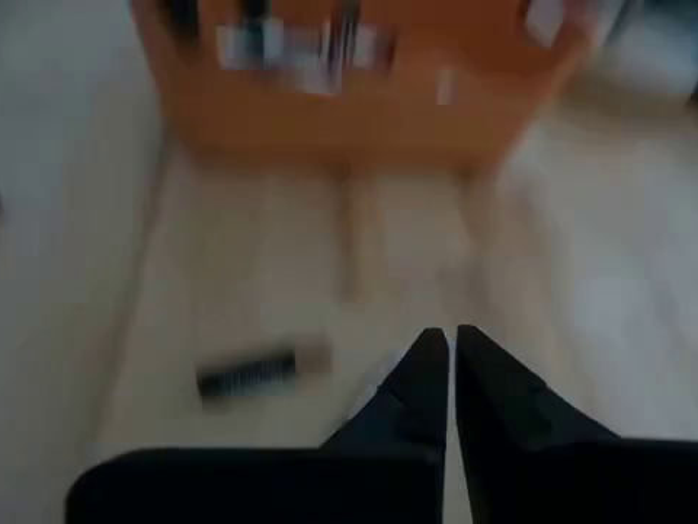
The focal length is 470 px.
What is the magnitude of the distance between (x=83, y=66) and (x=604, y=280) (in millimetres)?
280

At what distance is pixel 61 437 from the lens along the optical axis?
13.8cm

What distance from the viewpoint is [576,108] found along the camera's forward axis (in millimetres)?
319

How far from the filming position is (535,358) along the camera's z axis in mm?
179

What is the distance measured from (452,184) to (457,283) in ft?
0.216

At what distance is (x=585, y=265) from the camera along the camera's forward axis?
21.7 cm

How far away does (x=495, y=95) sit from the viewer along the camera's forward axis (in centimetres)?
20.4

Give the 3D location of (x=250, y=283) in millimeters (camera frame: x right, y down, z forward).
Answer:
(-36, 8, 181)

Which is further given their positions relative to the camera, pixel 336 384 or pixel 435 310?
pixel 435 310

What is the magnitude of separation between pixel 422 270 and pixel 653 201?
0.545 ft

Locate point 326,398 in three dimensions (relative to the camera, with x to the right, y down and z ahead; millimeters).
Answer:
(-7, 45, 156)

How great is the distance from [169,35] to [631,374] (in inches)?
8.50

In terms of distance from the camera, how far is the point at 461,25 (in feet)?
0.984

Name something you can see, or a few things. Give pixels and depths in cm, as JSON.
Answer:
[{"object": "battery", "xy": [261, 368], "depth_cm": 15.3}]

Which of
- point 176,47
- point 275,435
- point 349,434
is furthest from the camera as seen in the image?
point 176,47

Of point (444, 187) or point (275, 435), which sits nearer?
point (275, 435)

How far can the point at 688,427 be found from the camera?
0.552ft

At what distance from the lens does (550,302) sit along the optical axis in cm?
19.9
